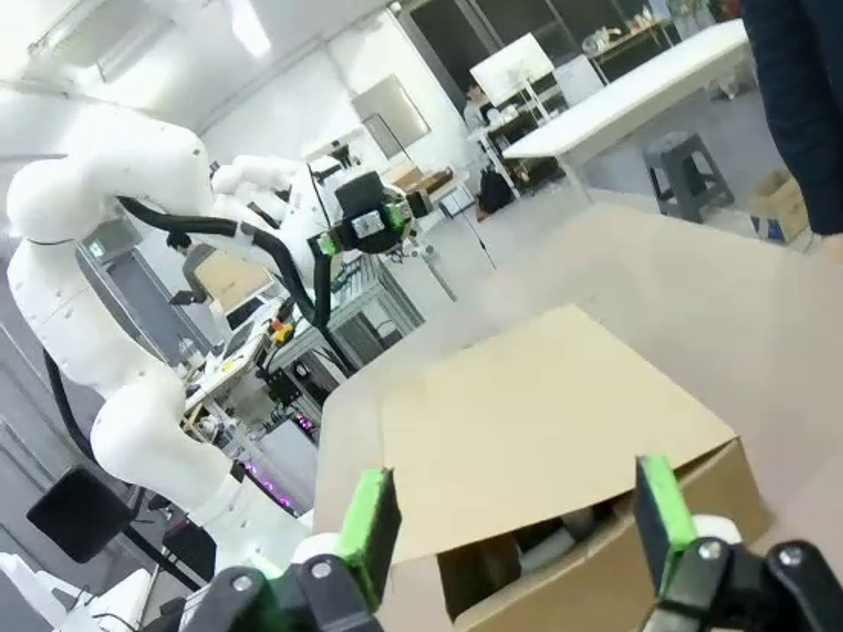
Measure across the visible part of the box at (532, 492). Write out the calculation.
True size ≈ 17.8 cm
Opposite edges: (439, 563), (675, 385)
Size in the image = sqrt((675 - 439)^2 + (563 - 385)^2) = 296 px
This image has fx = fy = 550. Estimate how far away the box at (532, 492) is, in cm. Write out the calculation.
Distance from the camera = focal length * true size / size in the image = 550 * 17.8 / 296 = 33.1 cm
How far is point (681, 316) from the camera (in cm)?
52.5
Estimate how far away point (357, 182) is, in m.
0.606
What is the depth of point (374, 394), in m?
0.817
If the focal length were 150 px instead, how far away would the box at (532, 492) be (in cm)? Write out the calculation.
Distance from the camera = focal length * true size / size in the image = 150 * 17.8 / 296 = 9.0 cm
